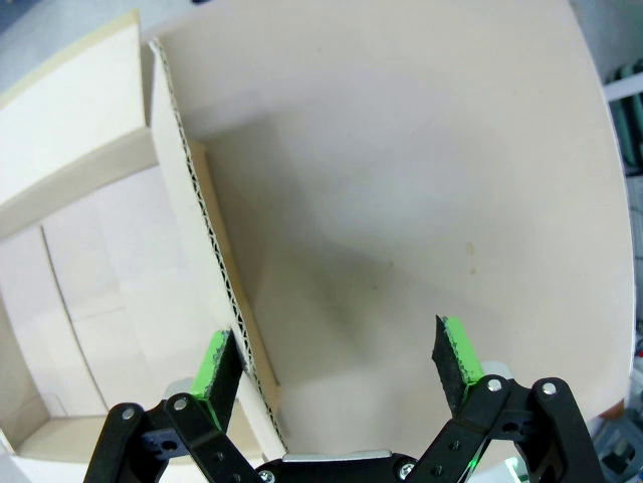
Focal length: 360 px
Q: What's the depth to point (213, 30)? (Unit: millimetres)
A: 304
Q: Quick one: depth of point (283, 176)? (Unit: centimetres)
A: 32.3
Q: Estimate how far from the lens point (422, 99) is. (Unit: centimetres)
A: 31.0
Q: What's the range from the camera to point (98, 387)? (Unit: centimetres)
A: 35.5
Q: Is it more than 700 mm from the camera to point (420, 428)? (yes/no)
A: No.
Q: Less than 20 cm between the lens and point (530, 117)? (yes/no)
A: No.
